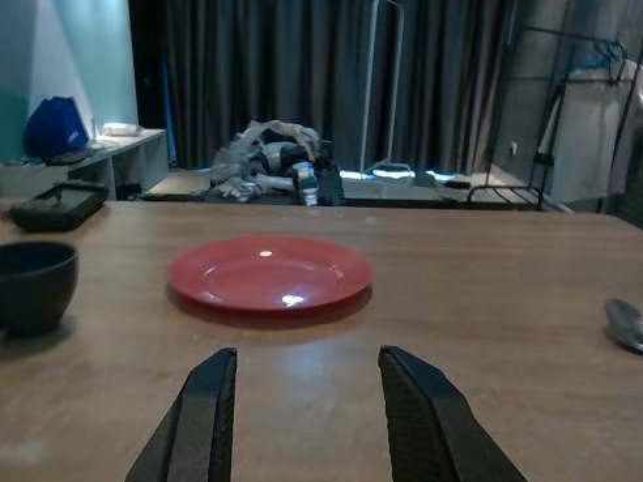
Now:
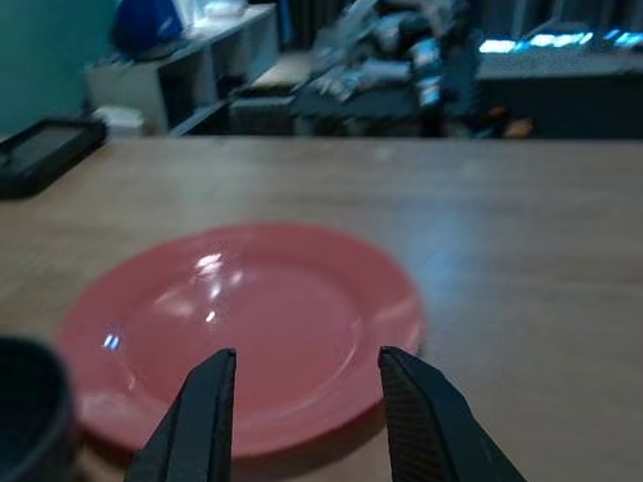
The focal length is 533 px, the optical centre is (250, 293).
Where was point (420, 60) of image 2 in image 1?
[300, 175]
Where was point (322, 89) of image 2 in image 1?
[224, 193]
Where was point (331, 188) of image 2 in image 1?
[283, 228]
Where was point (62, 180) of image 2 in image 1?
[86, 223]
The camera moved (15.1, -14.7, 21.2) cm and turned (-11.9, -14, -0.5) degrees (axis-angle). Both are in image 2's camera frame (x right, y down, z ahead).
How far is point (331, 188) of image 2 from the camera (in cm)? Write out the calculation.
In image 1: (283, 228)
Lens distortion: small
With the camera's turn undone = (283, 228) rotated by (11.9, 14, 0.5) degrees = (425, 105)
Shift in x = 425 - 331 = 94 px
Pixels from centre = 425 - 250 = 175 px
Depth = (focal length * move right - pixels from centre * move ahead) / shift = (533 * 15.1 - 175 * 21.2) / 94 = (8048.3 - 3710) / 94 = 4338.3 / 94 = 46.2 cm
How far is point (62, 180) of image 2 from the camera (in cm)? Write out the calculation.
In image 1: (86, 223)
Lens distortion: small
With the camera's turn undone = (86, 223) rotated by (11.9, 14, 0.5) degrees = (218, 110)
Shift in x = 218 - 62 = 156 px
Pixels from centre = 218 - 250 = -32 px
Depth = (focal length * move right - pixels from centre * move ahead) / shift = (533 * 15.1 - (-32) * 21.2) / 156 = (8048.3 - (-678.4)) / 156 = 8726.7 / 156 = 55.9 cm
